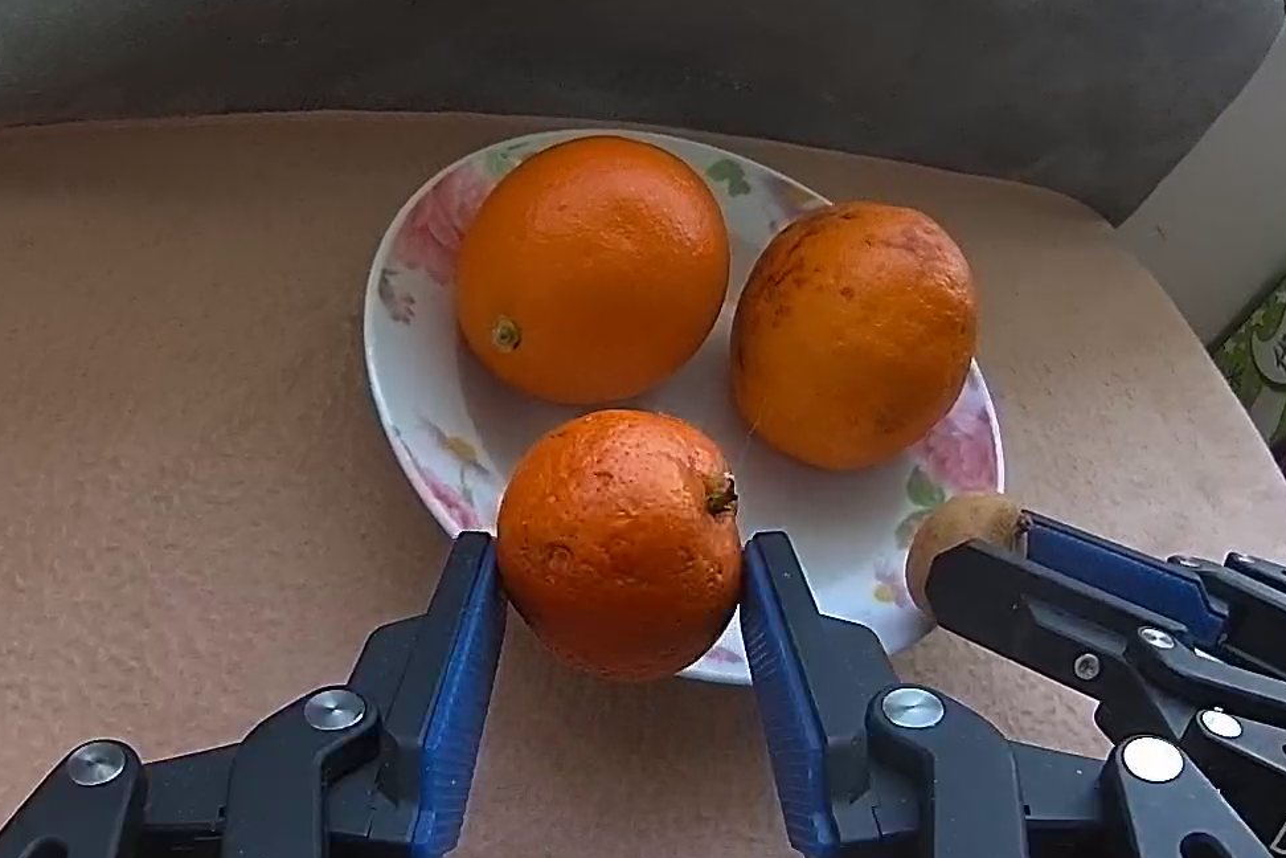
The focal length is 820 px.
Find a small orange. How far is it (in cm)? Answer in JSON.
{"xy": [621, 542], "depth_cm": 10.3}
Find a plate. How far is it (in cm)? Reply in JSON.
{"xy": [409, 380], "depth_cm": 17.6}
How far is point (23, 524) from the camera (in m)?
0.14
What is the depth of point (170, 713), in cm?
13.4
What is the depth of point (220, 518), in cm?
16.5
